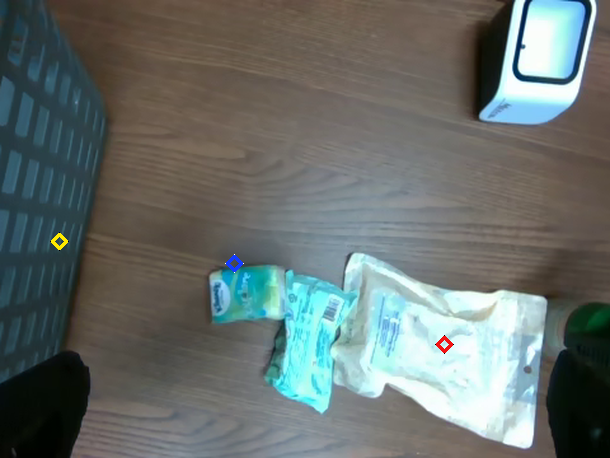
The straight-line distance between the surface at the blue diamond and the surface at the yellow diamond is 17 centimeters.
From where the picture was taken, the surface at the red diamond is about 43 centimeters away.
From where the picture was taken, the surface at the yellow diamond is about 36 centimeters away.
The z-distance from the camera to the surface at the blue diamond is 44 centimeters.
